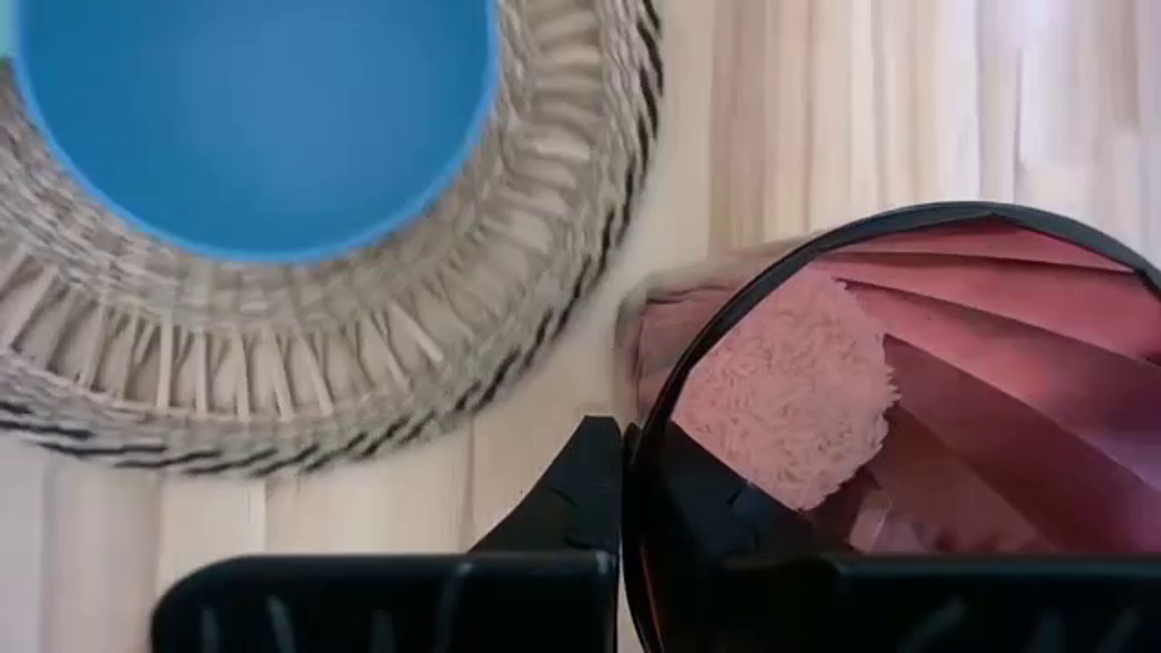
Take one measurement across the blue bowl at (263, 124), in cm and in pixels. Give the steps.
True span ≈ 13.4 cm
Edges: (42, 131), (481, 131)
Span in pixels = 481 - 42 = 439 px
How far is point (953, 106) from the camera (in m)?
0.305
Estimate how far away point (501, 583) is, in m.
0.035
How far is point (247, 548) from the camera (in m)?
0.262
